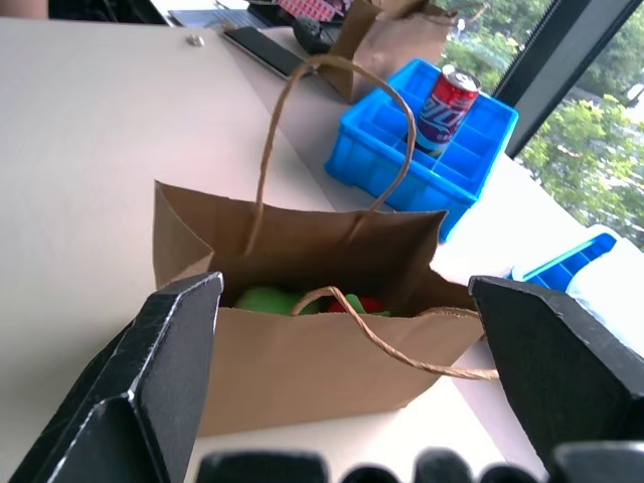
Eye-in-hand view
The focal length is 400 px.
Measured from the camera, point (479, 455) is 32.8 centimeters away.
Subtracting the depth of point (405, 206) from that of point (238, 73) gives 10.0 centimeters.
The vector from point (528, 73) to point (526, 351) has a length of 101.4 centimeters.
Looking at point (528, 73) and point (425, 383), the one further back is point (528, 73).
